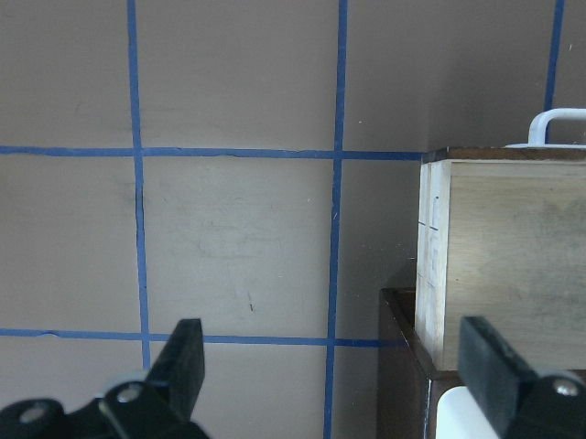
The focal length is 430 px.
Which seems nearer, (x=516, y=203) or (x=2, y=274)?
(x=516, y=203)

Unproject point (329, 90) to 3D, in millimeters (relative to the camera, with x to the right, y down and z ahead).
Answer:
(33, -148, 493)

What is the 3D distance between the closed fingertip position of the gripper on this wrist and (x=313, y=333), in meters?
0.398

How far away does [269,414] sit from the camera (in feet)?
1.842

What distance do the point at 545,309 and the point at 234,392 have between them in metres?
0.380

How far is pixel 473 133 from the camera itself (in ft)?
1.634

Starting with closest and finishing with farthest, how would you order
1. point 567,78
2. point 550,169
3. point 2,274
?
point 550,169, point 567,78, point 2,274

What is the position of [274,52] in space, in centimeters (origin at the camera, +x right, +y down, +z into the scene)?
(-3.0, -18.9, 48.8)

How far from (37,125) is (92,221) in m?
0.129

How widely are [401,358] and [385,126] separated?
0.843 feet

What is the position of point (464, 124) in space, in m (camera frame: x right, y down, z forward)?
(0.191, -0.109, 0.497)

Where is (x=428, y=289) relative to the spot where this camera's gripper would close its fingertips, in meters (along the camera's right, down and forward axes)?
(0.105, 0.026, 0.231)

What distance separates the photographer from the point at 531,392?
0.317 feet

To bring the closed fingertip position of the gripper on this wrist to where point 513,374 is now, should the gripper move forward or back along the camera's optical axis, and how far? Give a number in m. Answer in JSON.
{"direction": "back", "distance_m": 0.052}

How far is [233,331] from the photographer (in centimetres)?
54.4

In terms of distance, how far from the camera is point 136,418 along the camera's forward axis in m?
0.089

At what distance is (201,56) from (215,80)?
0.102ft

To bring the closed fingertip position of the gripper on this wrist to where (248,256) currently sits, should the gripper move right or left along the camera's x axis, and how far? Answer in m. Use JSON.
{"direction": "left", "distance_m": 0.075}

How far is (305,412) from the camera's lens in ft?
1.837

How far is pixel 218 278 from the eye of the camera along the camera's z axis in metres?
0.533

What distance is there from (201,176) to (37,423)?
43.9 centimetres

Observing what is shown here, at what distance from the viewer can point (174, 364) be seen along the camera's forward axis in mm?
114

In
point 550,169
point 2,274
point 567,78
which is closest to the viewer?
point 550,169

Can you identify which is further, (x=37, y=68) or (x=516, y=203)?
(x=37, y=68)

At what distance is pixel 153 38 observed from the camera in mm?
488

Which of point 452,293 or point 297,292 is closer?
point 452,293

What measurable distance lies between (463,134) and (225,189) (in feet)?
0.944
